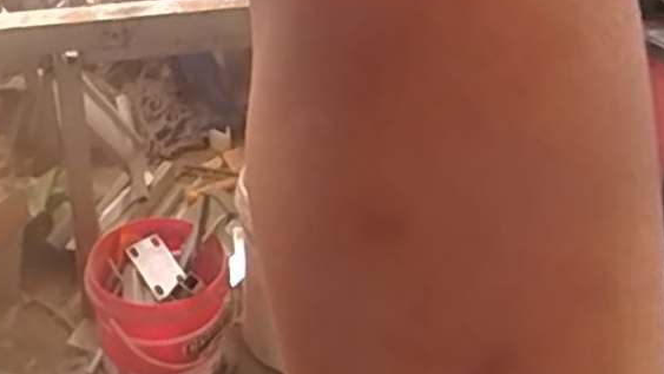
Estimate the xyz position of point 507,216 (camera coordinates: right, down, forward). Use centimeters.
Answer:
(2.8, 0.5, 14.2)

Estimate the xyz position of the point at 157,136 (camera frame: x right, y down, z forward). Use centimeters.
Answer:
(-53.9, -15.6, 250.6)

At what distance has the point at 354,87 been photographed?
0.481 feet

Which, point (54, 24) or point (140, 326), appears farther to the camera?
point (140, 326)

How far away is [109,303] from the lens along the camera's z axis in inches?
58.64

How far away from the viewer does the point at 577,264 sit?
0.143 m

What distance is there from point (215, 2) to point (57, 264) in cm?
90.4

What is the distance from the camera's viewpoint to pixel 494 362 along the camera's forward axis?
0.142 m

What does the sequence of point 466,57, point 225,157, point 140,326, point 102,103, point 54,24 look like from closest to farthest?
point 466,57
point 54,24
point 140,326
point 102,103
point 225,157

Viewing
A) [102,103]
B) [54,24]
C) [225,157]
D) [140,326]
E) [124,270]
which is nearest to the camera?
[54,24]

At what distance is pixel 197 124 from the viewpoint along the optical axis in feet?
8.309

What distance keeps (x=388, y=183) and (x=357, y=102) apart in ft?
0.050

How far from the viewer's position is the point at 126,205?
6.912 feet

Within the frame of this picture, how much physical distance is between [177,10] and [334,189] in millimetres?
1244

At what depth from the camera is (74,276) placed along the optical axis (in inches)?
75.41

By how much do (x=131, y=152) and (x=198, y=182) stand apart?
288 mm

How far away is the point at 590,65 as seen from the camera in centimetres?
14.4

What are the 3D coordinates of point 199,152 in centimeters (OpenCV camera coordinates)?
(-40.1, -10.4, 247.5)

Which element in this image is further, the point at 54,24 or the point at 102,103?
the point at 102,103

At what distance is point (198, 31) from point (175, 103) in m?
1.270

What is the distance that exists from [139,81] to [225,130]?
0.336m

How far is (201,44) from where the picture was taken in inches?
54.77

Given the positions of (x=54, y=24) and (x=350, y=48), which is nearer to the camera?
(x=350, y=48)
